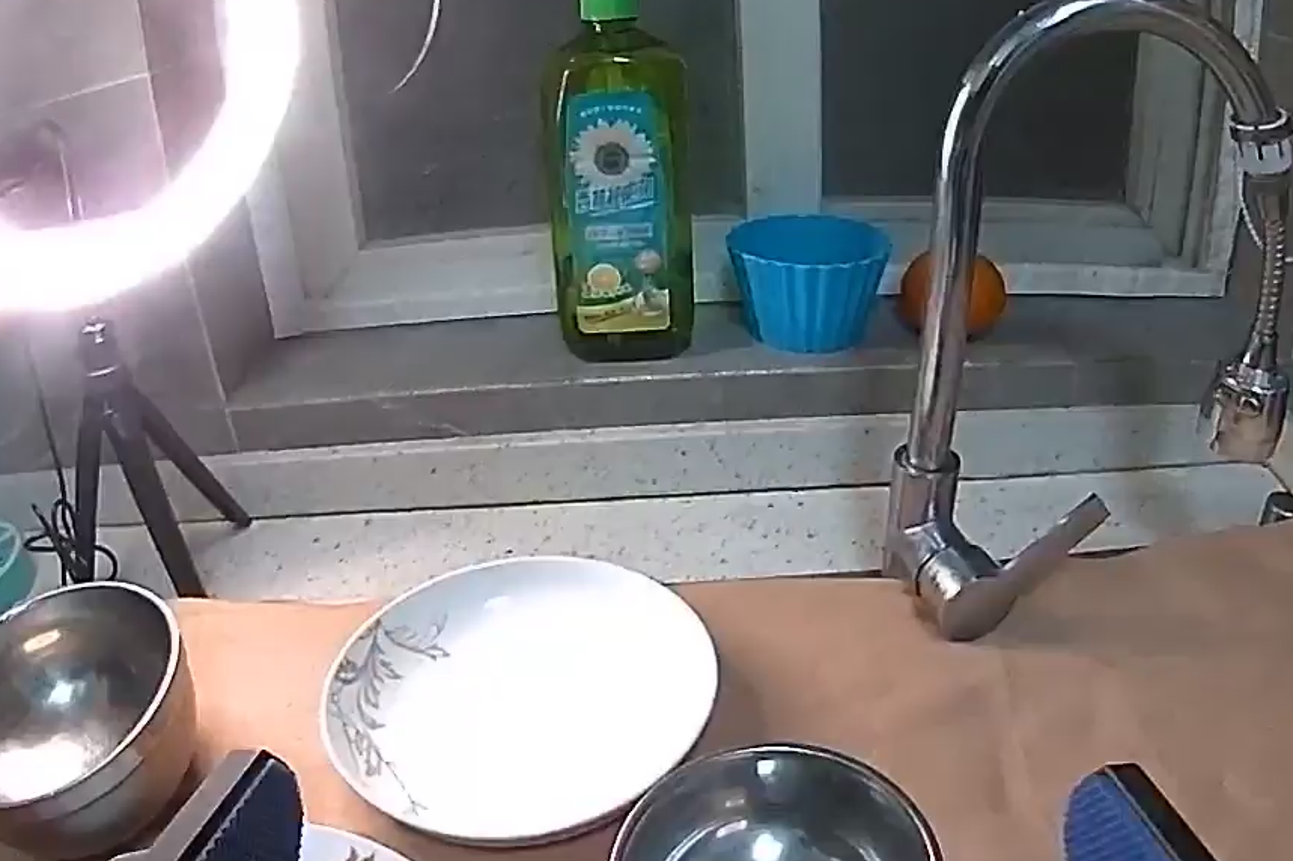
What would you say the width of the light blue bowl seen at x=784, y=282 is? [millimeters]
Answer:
94 millimeters.
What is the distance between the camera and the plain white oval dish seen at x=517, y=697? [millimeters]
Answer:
430 millimeters.
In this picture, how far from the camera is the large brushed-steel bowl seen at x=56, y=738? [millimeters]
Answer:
367 millimeters.
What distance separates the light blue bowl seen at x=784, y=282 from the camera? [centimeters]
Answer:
58 centimeters.
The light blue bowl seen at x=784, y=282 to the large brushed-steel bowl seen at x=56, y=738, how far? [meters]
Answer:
0.50 meters.
